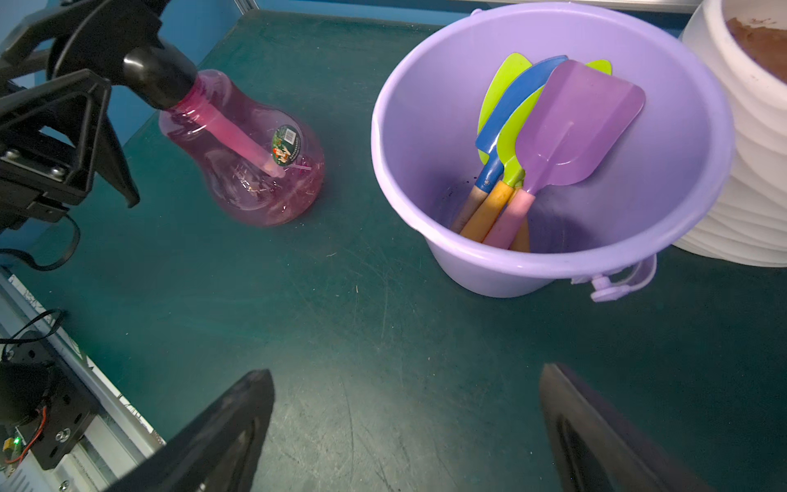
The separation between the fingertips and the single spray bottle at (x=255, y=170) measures 0.304 m.
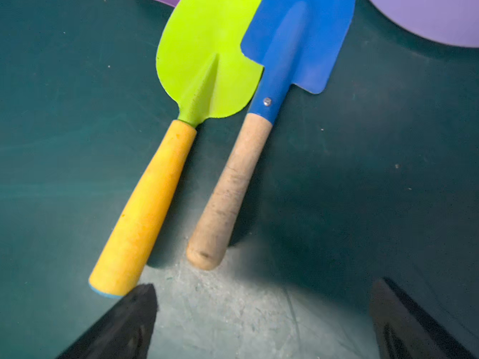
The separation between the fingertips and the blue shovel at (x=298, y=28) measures 0.154 m.
